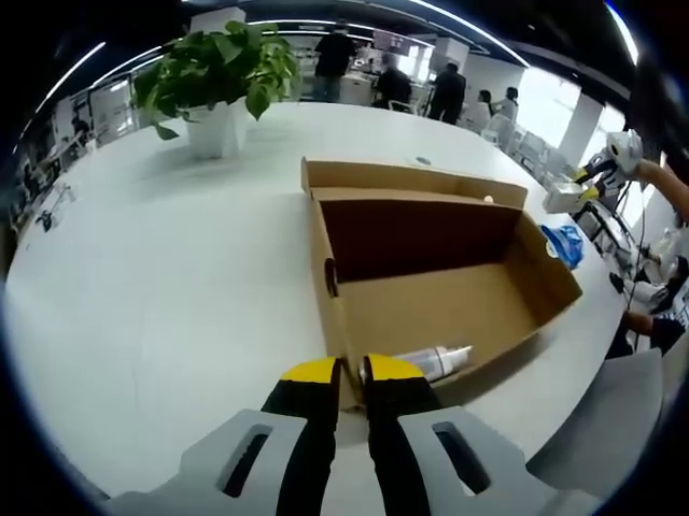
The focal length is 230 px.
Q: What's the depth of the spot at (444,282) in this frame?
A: approx. 26 cm
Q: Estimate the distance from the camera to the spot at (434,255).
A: approx. 27 cm
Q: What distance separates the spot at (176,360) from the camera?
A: approx. 15 cm
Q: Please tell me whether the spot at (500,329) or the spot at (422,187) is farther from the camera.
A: the spot at (422,187)
